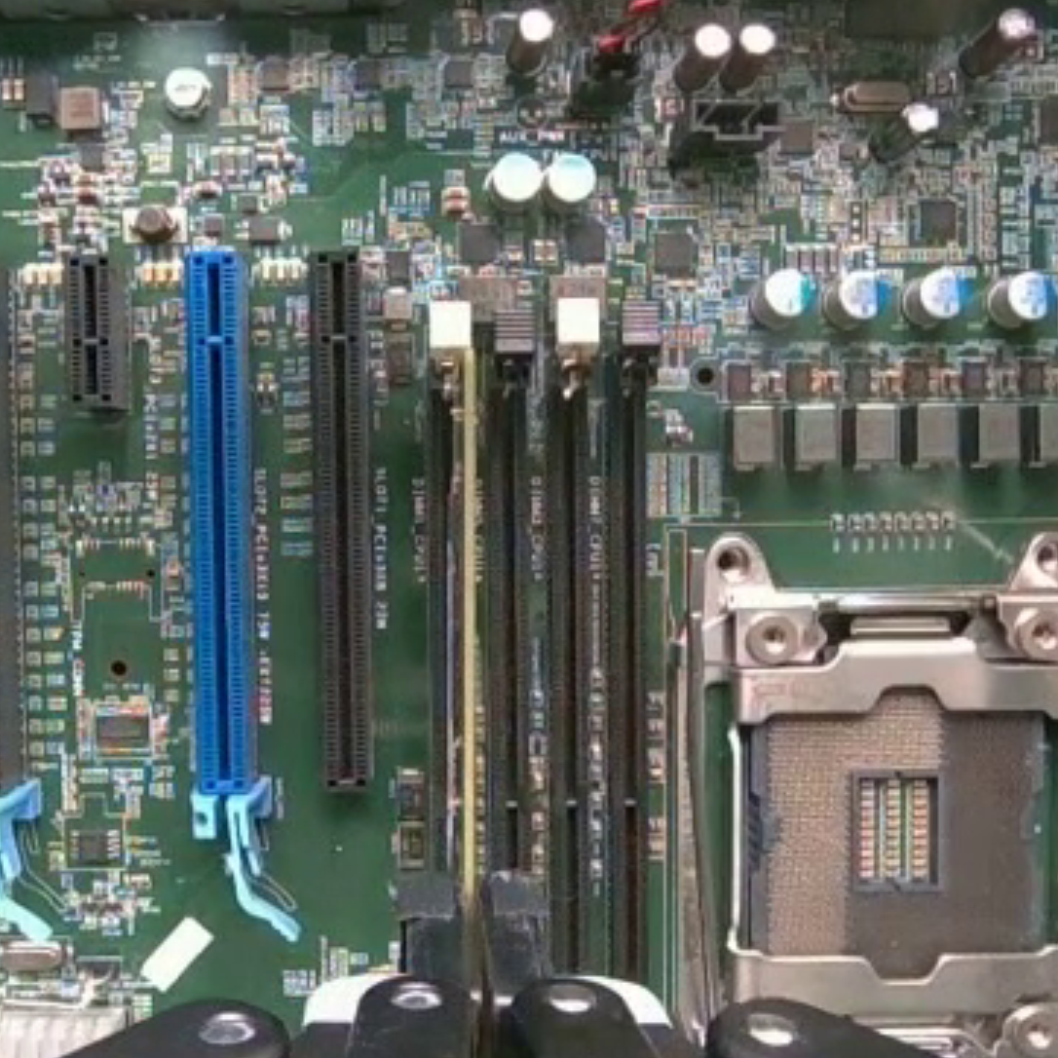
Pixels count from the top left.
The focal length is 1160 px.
object width the empty processor socket @ column 910, row 813: 4.9 centimeters
the motherboard @ column 92, row 562 range from camera: 20.1 centimeters
viewer distance to the empty processor socket @ column 910, row 813: 20.0 centimeters
